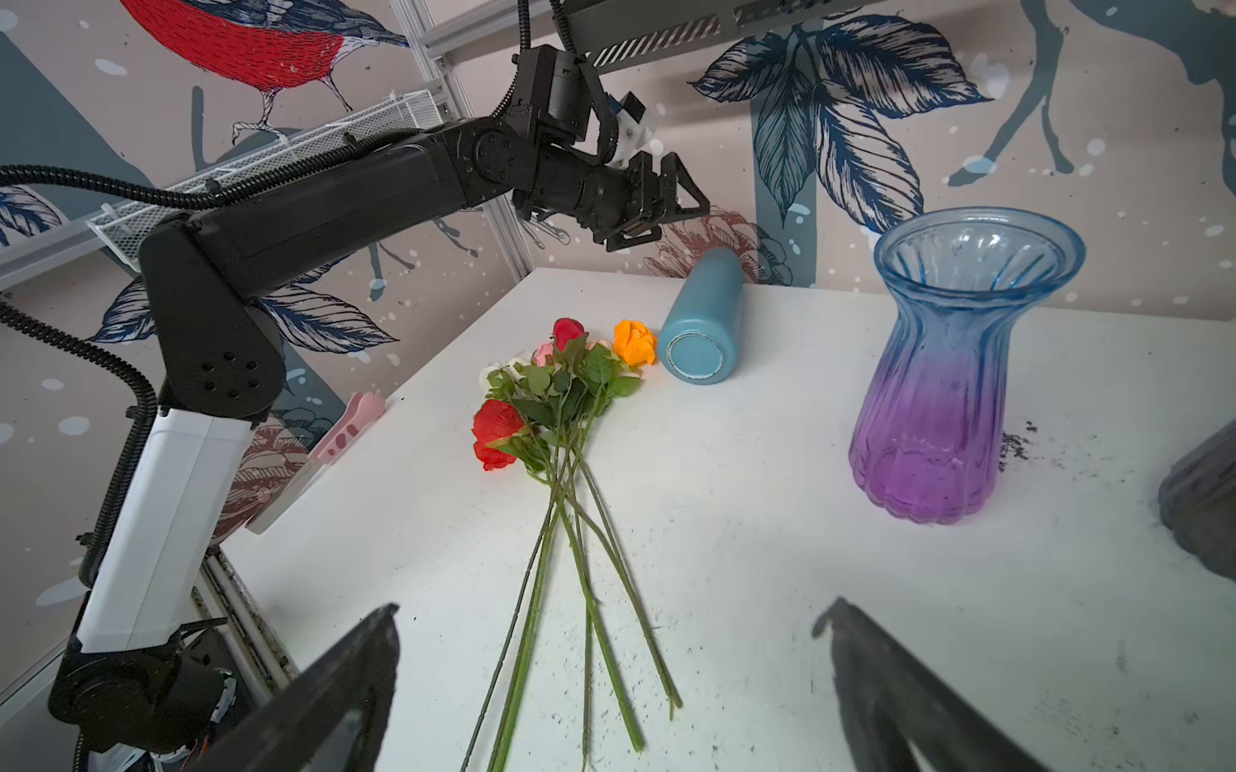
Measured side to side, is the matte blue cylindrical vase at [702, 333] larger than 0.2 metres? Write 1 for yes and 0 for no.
0
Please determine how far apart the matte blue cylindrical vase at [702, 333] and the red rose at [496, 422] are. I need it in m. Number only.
0.274
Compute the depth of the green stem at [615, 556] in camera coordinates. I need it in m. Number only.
0.426
